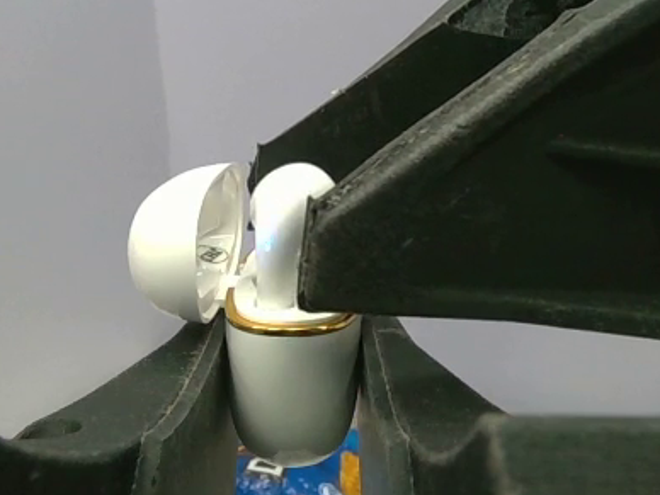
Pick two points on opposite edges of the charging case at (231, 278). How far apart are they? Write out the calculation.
Actual span ≈ 5.2 cm
Endpoints: (166, 182), (341, 439)
Apparent span = √((341 - 166)² + (439 - 182)²) = 311 px
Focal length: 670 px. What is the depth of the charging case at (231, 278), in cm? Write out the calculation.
Distance = focal length × actual span / apparent span = 670 × 5.2 / 311 = 11.2 cm
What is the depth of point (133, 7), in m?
0.82
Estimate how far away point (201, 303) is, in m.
0.11
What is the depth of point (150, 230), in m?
0.10
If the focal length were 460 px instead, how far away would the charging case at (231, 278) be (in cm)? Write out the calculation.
Distance = focal length × actual span / apparent span = 460 × 5.2 / 311 = 7.7 cm
